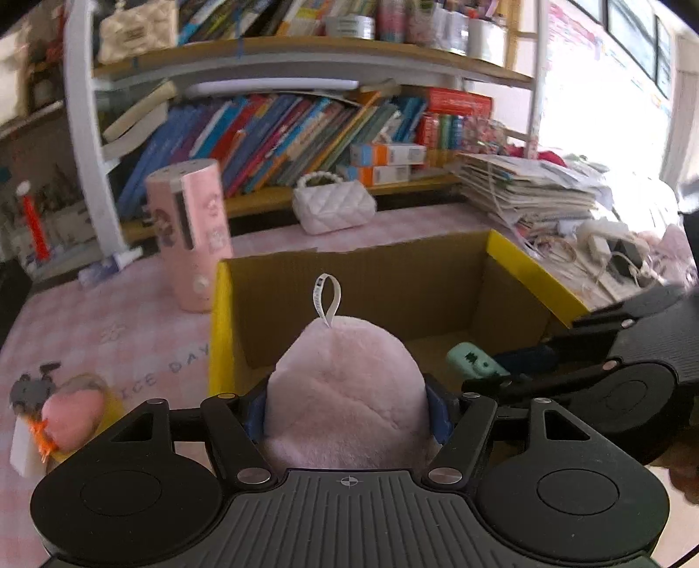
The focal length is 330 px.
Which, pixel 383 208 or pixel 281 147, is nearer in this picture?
pixel 281 147

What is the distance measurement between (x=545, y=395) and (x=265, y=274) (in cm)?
20.0

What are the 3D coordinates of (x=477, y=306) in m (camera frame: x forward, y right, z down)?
(0.324, 0.132, 0.005)

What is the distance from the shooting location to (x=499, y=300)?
0.282 meters

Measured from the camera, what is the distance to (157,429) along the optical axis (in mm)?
71

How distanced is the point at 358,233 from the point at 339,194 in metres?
0.073

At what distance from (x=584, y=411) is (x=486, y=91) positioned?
1069 mm

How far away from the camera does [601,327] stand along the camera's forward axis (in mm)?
141

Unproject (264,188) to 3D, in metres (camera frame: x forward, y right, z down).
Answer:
(0.591, -0.169, -0.219)

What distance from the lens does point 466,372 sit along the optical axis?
20.6 cm

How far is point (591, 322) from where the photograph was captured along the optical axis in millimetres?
158

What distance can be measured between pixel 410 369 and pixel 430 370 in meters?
0.190

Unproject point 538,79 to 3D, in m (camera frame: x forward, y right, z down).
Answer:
(0.559, 0.456, -0.540)

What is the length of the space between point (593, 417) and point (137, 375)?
0.357 m

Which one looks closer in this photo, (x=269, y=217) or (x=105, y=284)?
(x=105, y=284)

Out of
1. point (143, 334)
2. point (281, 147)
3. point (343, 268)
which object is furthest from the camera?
point (281, 147)

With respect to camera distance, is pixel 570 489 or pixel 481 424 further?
pixel 481 424

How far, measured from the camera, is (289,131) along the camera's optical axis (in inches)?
21.01

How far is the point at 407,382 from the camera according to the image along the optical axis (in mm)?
115

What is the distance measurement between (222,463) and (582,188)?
69.7 centimetres

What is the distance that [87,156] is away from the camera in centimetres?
32.9

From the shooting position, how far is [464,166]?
0.619 meters

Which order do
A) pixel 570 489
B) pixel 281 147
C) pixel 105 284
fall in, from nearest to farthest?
pixel 570 489 → pixel 105 284 → pixel 281 147
